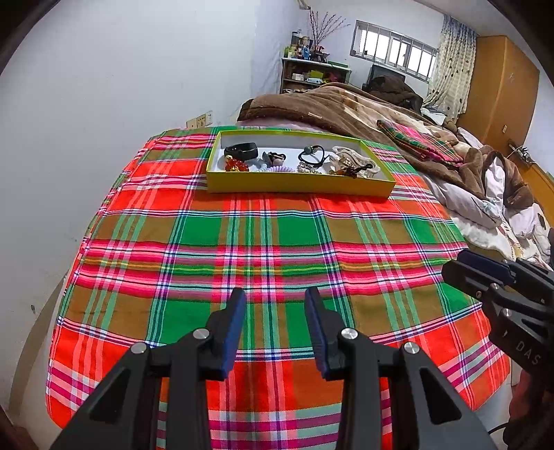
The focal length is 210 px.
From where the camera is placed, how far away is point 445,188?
47.9 cm

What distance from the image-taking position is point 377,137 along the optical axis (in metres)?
0.627

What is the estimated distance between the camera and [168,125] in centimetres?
89.5

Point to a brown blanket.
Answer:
(346, 103)

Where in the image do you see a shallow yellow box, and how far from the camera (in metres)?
[297,189], 0.277 metres

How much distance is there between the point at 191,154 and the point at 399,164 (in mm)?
433

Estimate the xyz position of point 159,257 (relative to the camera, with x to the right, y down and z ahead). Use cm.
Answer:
(-11.9, 2.0, 19.8)

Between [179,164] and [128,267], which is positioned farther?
[179,164]

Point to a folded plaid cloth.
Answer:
(419,142)

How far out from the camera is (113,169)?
0.689 metres

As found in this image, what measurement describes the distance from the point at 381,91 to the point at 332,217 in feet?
7.600

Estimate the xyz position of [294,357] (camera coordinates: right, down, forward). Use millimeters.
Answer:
(16, 92, 146)

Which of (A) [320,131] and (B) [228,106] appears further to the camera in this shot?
(B) [228,106]

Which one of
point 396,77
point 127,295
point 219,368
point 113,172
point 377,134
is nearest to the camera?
point 219,368

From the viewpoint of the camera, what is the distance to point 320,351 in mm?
75

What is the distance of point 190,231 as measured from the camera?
0.226 m

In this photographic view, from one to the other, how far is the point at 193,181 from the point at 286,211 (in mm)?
142

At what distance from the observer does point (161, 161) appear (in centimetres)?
32.2

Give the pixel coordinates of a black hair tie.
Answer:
[312,155]

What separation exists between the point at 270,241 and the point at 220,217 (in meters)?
0.068

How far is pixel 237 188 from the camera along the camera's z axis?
0.268m

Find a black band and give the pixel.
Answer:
[241,150]

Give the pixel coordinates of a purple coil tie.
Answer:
[281, 169]
